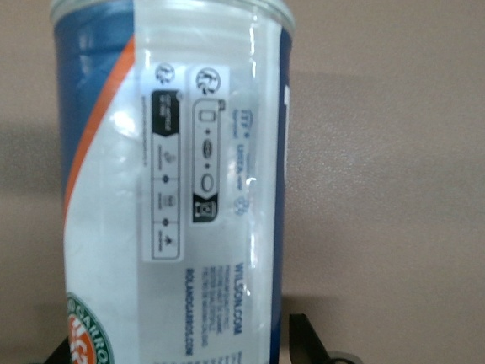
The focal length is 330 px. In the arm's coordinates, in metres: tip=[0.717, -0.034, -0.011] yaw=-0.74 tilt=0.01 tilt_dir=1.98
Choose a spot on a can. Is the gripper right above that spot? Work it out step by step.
Can: at (173, 211)
Where the gripper would land: (196, 321)
Gap right in the image: about 0.001 m
Gap up in the image: about 0.067 m
Image right, in the arm's axes = (cos(yaw), sin(yaw)) = (cos(-0.74), sin(-0.74)) = (0.738, -0.674)
Image up, in the arm's axes = (-sin(yaw), cos(yaw)) = (0.674, 0.738)
Move = gap right * image right + gap up * image up = 0.001 * (0.738, -0.674) + 0.067 * (0.674, 0.738) = (0.046, 0.049) m
New position = tip + move = (0.717, -0.034) + (0.046, 0.049) = (0.763, 0.015) m
Distance to move = sqrt(0.046^2 + 0.049^2) = 0.067 m
Lined up (within 0.02 m)? 0.067 >= 0.02, so no
